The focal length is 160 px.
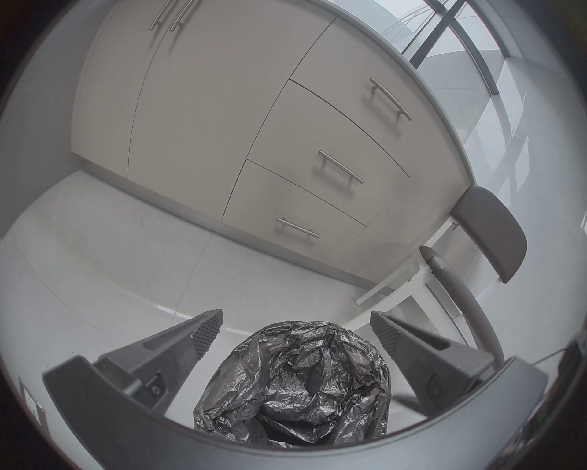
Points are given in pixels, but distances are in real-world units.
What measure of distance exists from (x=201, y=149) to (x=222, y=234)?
336 mm

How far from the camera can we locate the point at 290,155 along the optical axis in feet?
1.245

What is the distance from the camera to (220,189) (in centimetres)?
42.4

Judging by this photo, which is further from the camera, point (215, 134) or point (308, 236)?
point (308, 236)

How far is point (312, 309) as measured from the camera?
577 millimetres

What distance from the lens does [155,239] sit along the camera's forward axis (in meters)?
0.416

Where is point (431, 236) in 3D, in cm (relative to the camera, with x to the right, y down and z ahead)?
(63.0, 0.5, 58.2)

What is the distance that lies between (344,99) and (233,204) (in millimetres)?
413

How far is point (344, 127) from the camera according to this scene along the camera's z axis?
1.101ft

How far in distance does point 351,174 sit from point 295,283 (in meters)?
0.455

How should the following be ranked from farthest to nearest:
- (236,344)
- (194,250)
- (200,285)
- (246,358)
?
1. (194,250)
2. (200,285)
3. (236,344)
4. (246,358)

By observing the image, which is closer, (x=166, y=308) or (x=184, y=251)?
(x=166, y=308)

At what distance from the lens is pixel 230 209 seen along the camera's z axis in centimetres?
46.6

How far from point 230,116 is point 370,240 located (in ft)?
1.986

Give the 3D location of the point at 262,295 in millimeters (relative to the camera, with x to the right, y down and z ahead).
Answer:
(-105, 203, 510)

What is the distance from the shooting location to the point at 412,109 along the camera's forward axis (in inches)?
11.34

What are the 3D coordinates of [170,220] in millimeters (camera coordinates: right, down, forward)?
(-459, -55, 499)

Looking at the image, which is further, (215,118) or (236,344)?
(236,344)

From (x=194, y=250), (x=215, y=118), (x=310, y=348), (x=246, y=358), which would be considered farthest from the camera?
(x=194, y=250)

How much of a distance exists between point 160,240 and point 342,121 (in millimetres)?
637

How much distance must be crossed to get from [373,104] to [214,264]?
0.653 meters

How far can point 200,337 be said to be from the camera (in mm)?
64

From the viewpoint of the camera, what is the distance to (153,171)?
0.361 m
